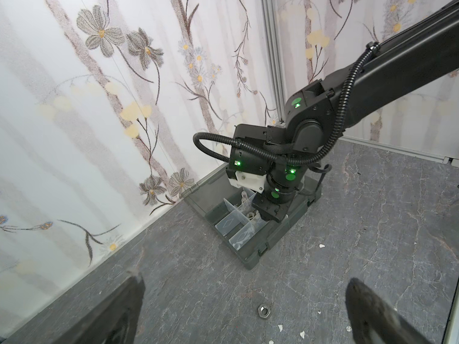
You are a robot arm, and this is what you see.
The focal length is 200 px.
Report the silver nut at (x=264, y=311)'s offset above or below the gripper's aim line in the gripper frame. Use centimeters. It's 34.6 centimetres down.
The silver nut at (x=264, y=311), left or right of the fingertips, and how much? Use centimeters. Roughly 4.6 centimetres right.
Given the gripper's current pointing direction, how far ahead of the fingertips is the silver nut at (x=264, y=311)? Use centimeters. Around 18.9 centimetres forward.
